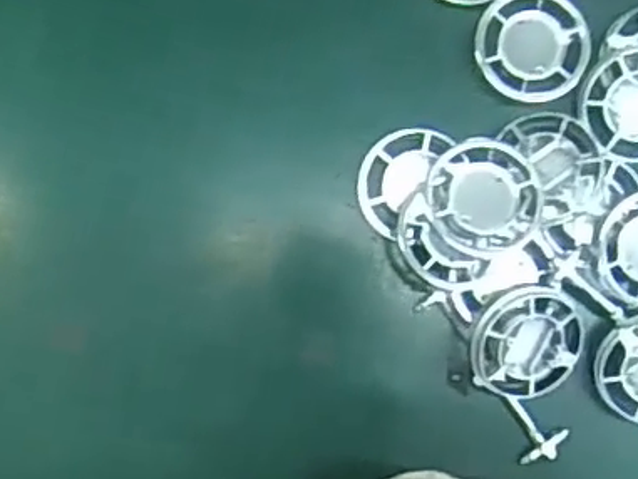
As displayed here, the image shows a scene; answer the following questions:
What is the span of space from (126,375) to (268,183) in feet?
0.280

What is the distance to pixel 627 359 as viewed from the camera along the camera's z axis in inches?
12.90

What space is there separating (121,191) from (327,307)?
0.084 meters

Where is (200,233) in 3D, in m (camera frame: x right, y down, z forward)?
(-0.043, -0.002, 0.351)

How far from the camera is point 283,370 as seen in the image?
34.3 cm

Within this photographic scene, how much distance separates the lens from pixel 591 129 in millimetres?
336

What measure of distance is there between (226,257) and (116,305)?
0.043 metres

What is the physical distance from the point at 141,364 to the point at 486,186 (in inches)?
5.36

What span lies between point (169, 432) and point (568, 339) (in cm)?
14.2

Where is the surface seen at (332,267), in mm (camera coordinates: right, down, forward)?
(5, 10, 343)

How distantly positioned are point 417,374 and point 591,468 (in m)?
0.069

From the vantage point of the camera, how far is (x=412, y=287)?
1.104 ft

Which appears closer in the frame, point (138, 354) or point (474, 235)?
point (474, 235)

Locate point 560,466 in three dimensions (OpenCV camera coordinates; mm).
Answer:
(84, 79, 338)

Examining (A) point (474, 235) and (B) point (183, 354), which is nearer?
(A) point (474, 235)

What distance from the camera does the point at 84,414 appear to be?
1.132 feet

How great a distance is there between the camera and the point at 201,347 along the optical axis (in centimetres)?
34.8

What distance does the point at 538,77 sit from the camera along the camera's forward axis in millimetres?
339

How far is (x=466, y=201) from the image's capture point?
318mm

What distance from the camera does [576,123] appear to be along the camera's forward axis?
0.337 metres
